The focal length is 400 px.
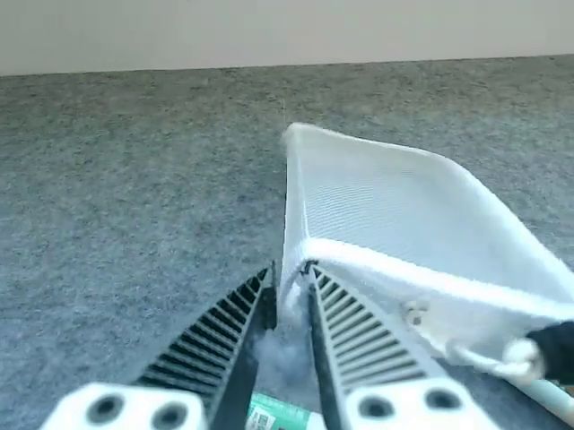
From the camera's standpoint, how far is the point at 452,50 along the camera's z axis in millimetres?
458

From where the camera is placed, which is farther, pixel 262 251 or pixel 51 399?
pixel 262 251

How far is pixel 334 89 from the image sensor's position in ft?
1.356

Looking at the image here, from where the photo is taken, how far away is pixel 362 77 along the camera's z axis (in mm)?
434

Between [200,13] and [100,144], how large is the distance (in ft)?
0.567

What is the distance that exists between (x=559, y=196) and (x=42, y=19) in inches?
19.57

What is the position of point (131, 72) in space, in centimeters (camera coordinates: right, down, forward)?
(-16.6, -15.2, 43.4)

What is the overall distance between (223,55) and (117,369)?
0.339 metres

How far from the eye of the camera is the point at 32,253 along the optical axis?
0.873 feet

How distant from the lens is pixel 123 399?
2.99 inches

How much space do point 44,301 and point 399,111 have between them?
0.326 metres

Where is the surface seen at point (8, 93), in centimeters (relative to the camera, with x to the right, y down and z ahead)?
(-27.7, -12.1, 40.3)

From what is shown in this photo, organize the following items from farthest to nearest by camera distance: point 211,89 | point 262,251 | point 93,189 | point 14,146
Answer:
point 211,89, point 14,146, point 93,189, point 262,251

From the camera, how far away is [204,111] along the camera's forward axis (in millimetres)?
381

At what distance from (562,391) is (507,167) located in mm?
190

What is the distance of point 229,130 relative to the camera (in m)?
0.361

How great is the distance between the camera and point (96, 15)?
40.5 cm

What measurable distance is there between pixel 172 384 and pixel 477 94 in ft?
1.391

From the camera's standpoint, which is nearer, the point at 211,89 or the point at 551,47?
the point at 211,89

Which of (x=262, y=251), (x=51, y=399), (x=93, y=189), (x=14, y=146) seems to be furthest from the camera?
(x=14, y=146)

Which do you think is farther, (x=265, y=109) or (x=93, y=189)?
(x=265, y=109)

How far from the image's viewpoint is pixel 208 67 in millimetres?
444

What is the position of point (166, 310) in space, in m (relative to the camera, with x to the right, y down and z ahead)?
(-0.071, 0.056, 0.239)
